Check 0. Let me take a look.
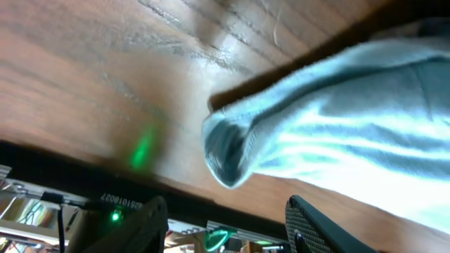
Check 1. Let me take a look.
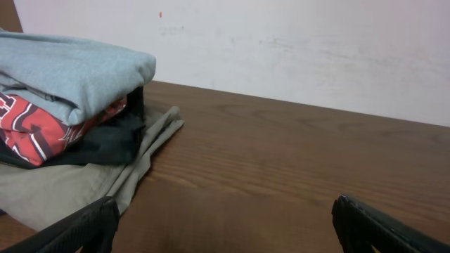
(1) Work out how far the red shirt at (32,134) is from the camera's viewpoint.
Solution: 8.9 inches
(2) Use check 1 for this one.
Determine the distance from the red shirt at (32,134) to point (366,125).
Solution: 25.1 inches
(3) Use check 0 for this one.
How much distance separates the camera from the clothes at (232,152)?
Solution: 5.1 inches
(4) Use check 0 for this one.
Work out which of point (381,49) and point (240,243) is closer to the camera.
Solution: point (381,49)
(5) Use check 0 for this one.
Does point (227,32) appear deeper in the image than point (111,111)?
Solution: no
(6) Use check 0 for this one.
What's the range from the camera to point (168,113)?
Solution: 5.2 inches
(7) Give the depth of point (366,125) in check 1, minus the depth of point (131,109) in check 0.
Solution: 16.8 inches
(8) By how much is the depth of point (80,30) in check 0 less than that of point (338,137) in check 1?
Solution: 15.7 inches
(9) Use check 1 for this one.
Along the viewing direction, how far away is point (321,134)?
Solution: 19.5 inches
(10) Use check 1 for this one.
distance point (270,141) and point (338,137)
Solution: 6.4 inches
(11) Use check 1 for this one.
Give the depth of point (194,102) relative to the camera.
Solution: 21.0 inches
